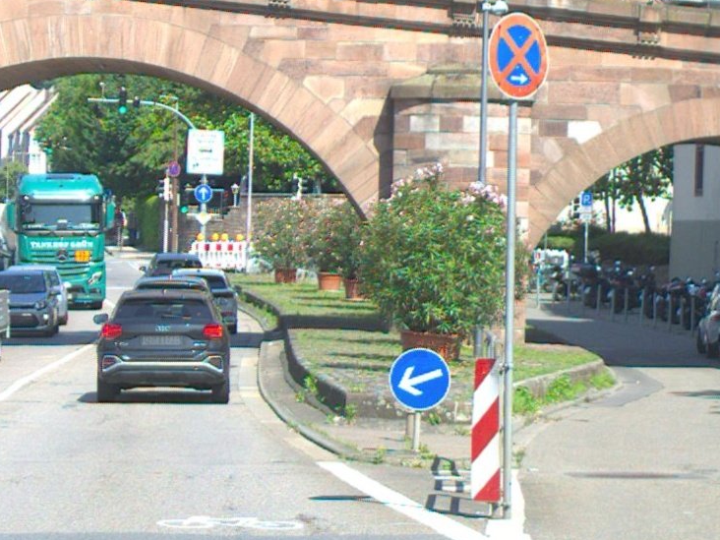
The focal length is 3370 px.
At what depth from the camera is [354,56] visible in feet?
213

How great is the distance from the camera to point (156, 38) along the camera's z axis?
213 ft

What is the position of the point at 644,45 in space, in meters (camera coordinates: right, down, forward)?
(5.45, -4.25, 65.01)

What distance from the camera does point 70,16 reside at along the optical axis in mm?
64992

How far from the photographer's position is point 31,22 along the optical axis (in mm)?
64986

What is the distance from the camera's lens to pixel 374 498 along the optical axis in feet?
84.8

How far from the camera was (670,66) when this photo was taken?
65.0 metres

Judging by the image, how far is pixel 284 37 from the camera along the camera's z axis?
65.0 m

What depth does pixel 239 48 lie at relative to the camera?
6503cm

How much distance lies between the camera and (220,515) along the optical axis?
77.2ft
